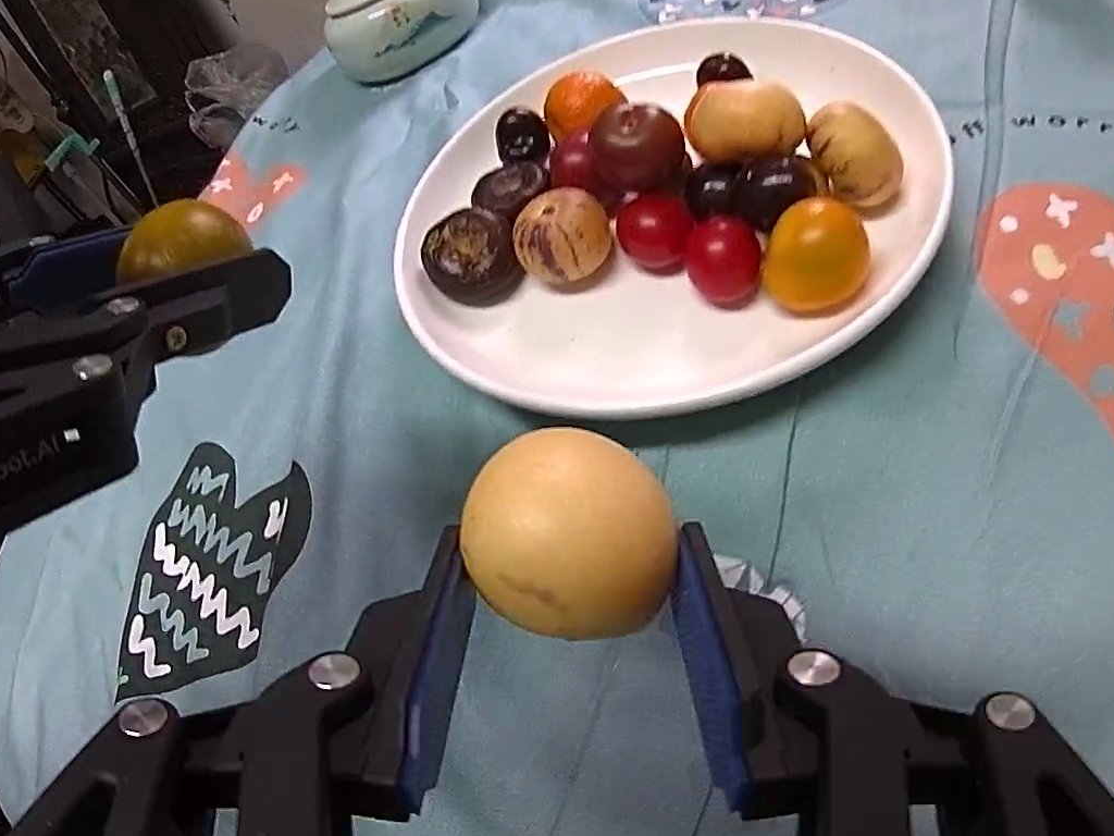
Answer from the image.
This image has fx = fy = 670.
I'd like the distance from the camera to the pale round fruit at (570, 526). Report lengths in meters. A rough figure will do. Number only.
0.10
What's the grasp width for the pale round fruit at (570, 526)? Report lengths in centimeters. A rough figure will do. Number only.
4
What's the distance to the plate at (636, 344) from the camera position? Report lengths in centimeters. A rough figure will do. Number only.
26
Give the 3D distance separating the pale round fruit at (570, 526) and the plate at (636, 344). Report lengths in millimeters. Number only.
169
